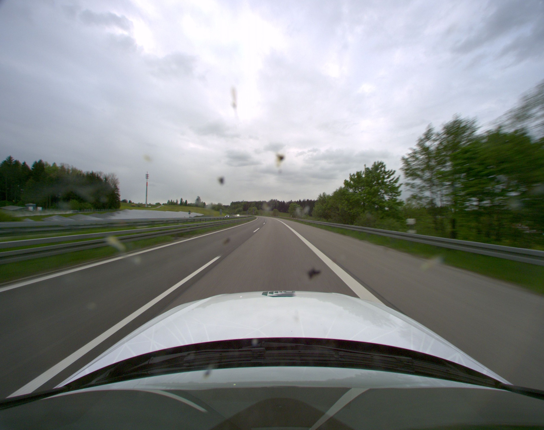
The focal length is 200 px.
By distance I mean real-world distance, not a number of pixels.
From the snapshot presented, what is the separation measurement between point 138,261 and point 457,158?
790 inches

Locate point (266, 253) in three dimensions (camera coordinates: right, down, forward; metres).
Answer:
(-0.40, 1.58, 8.25)

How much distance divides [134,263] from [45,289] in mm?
2440

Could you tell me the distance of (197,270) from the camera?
5.78 m

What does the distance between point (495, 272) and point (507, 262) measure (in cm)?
61

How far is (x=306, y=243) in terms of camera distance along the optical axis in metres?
11.1

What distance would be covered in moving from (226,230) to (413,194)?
20091 mm

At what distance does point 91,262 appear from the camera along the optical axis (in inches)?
275

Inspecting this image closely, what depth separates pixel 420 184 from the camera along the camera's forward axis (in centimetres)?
1938

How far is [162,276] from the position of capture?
17.4 feet

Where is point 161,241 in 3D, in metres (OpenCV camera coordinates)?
(-6.50, 1.57, 11.52)

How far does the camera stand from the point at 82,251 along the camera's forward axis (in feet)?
23.2

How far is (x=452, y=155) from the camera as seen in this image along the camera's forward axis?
48.3 ft

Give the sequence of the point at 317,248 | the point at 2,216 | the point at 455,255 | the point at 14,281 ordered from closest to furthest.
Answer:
the point at 14,281, the point at 455,255, the point at 317,248, the point at 2,216

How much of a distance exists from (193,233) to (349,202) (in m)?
27.1

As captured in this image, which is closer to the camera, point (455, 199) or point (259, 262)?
point (259, 262)

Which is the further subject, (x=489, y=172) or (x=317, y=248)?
(x=489, y=172)

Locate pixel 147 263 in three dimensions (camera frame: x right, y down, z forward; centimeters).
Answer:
(-429, 164, 679)

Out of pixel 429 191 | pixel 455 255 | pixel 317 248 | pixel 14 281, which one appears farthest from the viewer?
pixel 429 191

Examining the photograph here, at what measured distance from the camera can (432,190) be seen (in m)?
21.4

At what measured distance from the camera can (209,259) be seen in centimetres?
715

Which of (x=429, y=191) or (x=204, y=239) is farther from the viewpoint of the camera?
(x=429, y=191)

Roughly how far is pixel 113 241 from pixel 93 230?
215 centimetres
